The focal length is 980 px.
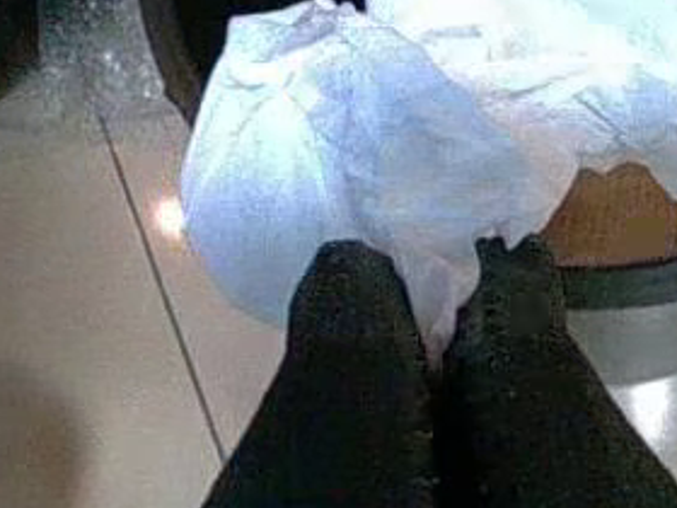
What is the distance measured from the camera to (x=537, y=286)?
0.286 ft

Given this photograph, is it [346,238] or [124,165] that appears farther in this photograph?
[124,165]

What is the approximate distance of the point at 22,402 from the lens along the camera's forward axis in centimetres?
57.4

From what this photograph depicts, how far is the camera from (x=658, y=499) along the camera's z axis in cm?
6.4

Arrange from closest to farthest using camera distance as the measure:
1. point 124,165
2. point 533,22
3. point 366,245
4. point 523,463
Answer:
1. point 523,463
2. point 366,245
3. point 533,22
4. point 124,165

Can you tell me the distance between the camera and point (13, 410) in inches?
22.65

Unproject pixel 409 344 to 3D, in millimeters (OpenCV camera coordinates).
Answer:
(6, 7, 77)

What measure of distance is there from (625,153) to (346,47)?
3.5 centimetres

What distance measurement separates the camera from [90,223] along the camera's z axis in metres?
0.57

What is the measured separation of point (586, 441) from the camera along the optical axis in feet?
0.22

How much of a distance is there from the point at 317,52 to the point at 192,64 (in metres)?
0.17

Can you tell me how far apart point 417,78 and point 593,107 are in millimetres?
24

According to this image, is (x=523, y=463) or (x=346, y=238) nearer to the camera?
(x=523, y=463)

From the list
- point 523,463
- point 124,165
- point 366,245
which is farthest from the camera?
point 124,165

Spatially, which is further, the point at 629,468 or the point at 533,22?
the point at 533,22

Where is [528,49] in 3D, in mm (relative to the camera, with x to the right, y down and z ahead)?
(23, -25, 117)

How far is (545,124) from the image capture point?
109 millimetres

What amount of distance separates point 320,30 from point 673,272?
0.12 metres

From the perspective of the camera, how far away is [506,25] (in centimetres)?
11.7

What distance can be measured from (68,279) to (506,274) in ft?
1.70

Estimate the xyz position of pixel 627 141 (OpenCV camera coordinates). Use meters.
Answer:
(0.033, -0.013, 0.109)

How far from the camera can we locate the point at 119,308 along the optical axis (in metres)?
0.57
